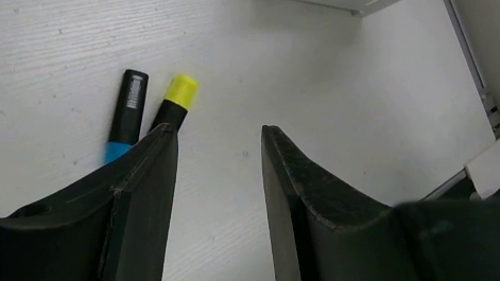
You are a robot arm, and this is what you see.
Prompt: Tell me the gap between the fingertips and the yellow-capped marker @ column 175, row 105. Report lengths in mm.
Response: around 267 millimetres

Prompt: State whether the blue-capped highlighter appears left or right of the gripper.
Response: left

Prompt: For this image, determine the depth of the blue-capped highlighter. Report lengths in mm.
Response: around 380 millimetres

